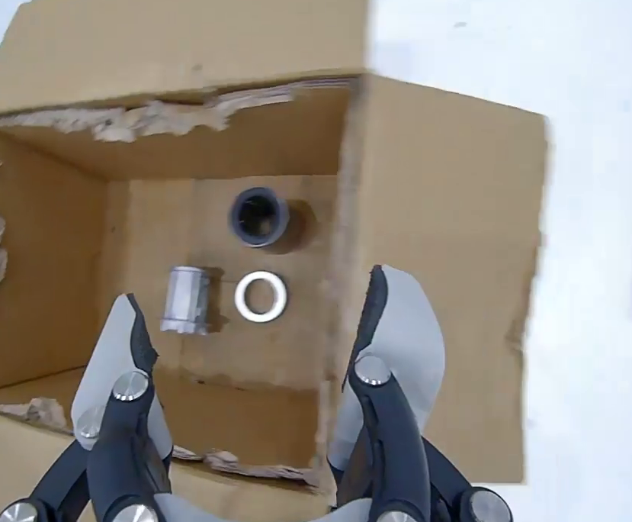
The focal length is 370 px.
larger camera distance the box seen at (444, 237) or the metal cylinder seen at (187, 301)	the metal cylinder
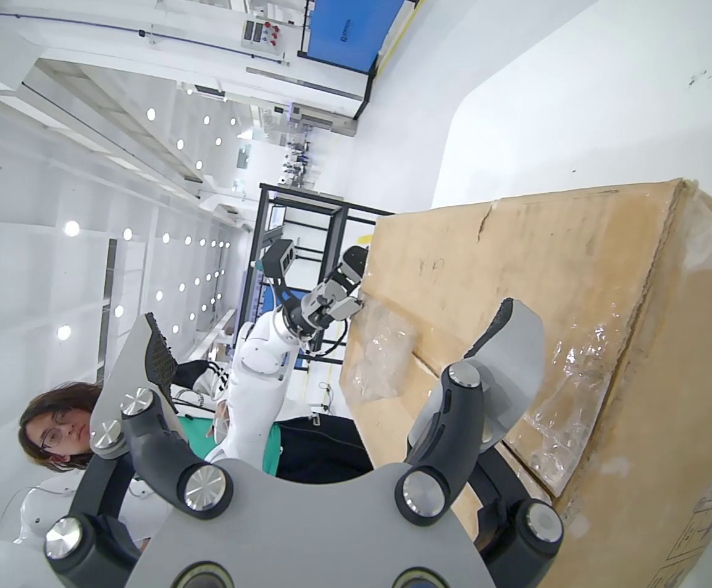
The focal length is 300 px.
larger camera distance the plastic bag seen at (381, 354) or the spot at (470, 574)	the plastic bag seen at (381, 354)
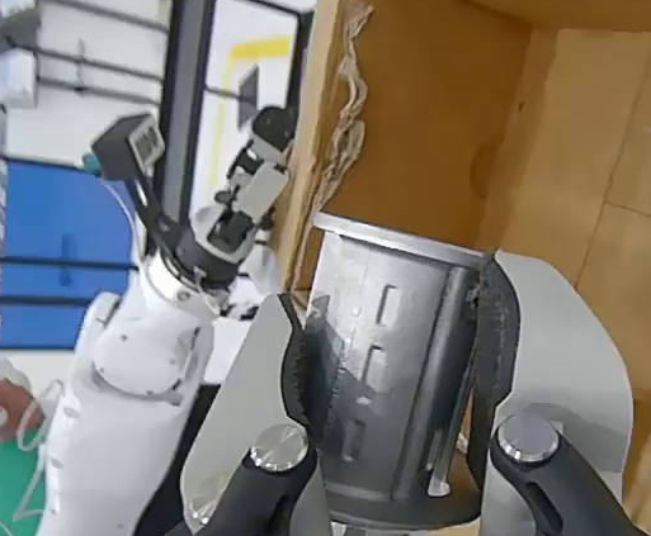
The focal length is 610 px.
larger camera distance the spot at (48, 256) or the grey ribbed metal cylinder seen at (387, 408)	the spot at (48, 256)
